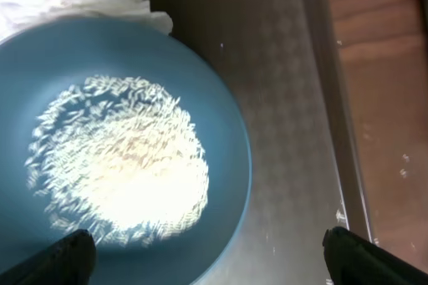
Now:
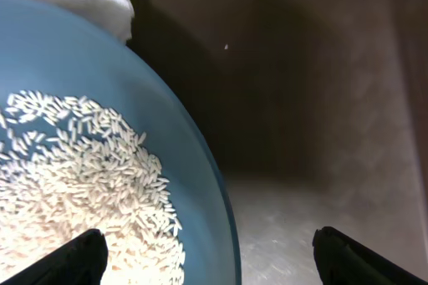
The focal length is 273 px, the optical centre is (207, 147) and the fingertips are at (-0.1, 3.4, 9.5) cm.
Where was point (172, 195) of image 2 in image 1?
[198, 131]
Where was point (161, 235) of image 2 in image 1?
[193, 157]
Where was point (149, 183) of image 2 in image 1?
[183, 127]
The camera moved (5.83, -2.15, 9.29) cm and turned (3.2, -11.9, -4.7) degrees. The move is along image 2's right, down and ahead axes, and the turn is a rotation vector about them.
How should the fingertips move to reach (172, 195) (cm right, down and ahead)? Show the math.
In image 1: (198, 131)
Lens distortion: small
With the camera's turn undone = (198, 131) rotated by (-3.2, 11.9, 4.7) degrees = (256, 148)
Parallax in x = 256 − 172 = 84 px
Pixels from centre = 256 − 207 = 49 px
Depth = (focal length × move right − pixels from centre × move ahead) ÷ parallax = (273 × 5.83 − 49 × 9.29) ÷ 84 = (1591.59 − 455.21) ÷ 84 = 1136.38 ÷ 84 = 13.5 cm
Right of the camera = (x − centre x) × depth ÷ focal length = (172 − 207) × 13.5 ÷ 273 = -1.7 cm
Down from the camera = (y − centre y) × depth ÷ focal length = (195 − 147) × 13.5 ÷ 273 = 2.4 cm
Offset = (right, down, depth) − fingertips = (-1.7, 2.4, 13.5) − (-0.1, 3.4, 9.5) = (-1.6, -1.0, 4.0) cm
Would the fingertips close on that exact spot? no
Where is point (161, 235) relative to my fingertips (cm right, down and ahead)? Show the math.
In image 1: (193, 157)
Lens distortion: small
With the camera's turn undone = (193, 157) rotated by (-3.2, 11.9, 4.7) degrees = (249, 174)
Parallax in x = 249 − 161 = 88 px
Pixels from centre = 249 − 207 = 42 px
Depth = (focal length × move right − pixels from centre × move ahead) ÷ parallax = (273 × 5.83 − 42 × 9.29) ÷ 88 = (1591.59 − 390.18) ÷ 88 = 1201.41 ÷ 88 = 13.7 cm
Right of the camera = (x − centre x) × depth ÷ focal length = (161 − 207) × 13.7 ÷ 273 = -2.3 cm
Down from the camera = (y − centre y) × depth ÷ focal length = (235 − 147) × 13.7 ÷ 273 = 4.4 cm
Offset = (right, down, depth) − fingertips = (-2.3, 4.4, 13.7) − (-0.1, 3.4, 9.5) = (-2.2, 1.0, 4.2) cm
Would the fingertips close on that exact spot? no
